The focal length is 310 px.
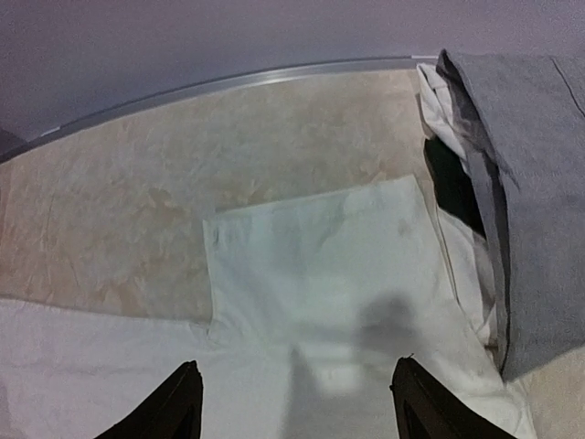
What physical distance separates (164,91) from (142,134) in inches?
2.55

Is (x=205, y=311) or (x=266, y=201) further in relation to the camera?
(x=266, y=201)

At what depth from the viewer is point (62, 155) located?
0.316 meters

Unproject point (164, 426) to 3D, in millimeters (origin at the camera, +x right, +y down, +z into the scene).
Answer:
(-33, 53, 62)

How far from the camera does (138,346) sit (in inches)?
9.32

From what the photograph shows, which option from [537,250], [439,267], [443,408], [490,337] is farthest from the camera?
[439,267]

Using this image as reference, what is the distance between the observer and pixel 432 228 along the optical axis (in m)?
0.236

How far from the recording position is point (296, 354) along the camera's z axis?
0.222 meters

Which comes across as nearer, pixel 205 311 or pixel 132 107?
pixel 205 311

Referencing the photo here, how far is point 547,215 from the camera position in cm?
14.4

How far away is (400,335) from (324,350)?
2.31 inches

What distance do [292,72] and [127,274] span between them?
25.8 centimetres

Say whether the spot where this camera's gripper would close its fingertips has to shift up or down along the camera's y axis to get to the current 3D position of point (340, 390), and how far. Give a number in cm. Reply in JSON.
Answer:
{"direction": "down", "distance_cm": 7.7}

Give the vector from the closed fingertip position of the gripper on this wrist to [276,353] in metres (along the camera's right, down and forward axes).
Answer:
(-0.015, 0.051, 0.131)

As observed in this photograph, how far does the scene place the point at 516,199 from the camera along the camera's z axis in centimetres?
14.9

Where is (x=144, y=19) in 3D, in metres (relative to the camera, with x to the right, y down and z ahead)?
(-0.139, -0.185, 0.226)

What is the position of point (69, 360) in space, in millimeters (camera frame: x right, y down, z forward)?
(-229, 145, 238)

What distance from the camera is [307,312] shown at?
9.08 inches

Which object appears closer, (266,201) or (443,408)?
(443,408)

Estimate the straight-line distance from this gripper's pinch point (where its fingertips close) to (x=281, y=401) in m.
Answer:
0.148

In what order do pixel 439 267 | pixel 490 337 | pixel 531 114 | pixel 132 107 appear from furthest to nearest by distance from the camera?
pixel 132 107 → pixel 439 267 → pixel 490 337 → pixel 531 114

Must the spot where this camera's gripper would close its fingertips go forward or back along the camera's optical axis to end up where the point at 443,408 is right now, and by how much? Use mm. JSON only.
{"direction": "back", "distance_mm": 33}

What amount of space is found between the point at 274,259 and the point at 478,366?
0.187m

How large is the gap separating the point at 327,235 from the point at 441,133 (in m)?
0.131

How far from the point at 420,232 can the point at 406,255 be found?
0.073ft

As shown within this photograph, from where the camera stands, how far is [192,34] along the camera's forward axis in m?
0.254

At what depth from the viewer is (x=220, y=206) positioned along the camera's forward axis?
10.44 inches
